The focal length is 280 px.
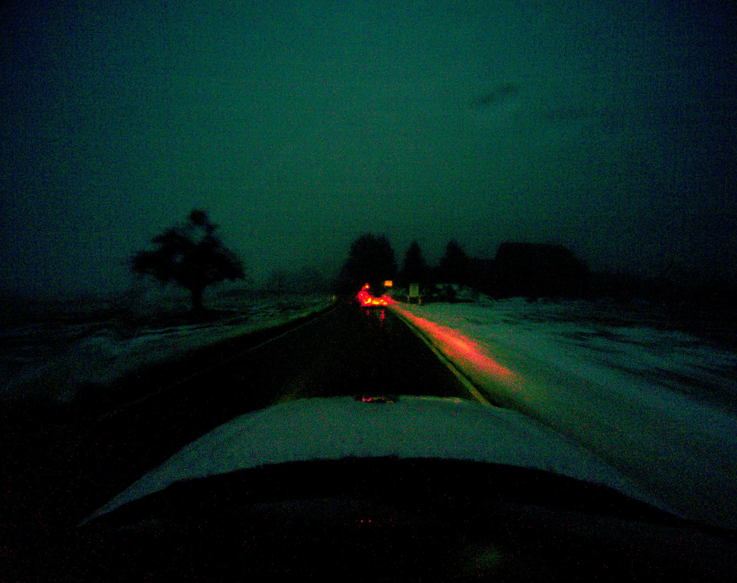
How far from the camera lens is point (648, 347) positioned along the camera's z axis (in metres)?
7.09

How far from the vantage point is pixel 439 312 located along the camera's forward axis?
763 inches

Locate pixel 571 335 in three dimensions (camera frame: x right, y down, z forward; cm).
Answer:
(628, 142, 876)

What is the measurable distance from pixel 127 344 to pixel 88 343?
1513 mm

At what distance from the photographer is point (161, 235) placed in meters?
16.5

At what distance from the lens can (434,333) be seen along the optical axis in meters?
9.61

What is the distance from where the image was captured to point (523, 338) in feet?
27.9

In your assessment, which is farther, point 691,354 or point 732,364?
point 691,354

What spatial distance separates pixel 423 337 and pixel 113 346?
955 centimetres

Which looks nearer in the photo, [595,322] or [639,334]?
[639,334]

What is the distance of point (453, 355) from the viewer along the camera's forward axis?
6.53m

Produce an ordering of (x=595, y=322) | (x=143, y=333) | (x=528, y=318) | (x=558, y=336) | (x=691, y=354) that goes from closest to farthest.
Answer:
1. (x=691, y=354)
2. (x=558, y=336)
3. (x=143, y=333)
4. (x=595, y=322)
5. (x=528, y=318)

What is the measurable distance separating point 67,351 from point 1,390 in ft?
14.0

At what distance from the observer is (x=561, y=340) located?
8083 mm

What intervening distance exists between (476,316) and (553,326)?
5.53 m

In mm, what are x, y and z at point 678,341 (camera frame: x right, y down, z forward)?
(8382, 1407, 7598)

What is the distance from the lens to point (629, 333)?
8905 millimetres

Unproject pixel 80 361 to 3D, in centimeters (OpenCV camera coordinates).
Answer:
(-694, 168, 654)

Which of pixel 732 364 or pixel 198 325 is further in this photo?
pixel 198 325

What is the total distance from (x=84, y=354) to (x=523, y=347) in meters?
11.4

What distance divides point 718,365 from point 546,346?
290 centimetres

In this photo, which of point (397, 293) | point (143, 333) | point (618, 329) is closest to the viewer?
point (618, 329)

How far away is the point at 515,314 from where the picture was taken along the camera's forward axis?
17895mm
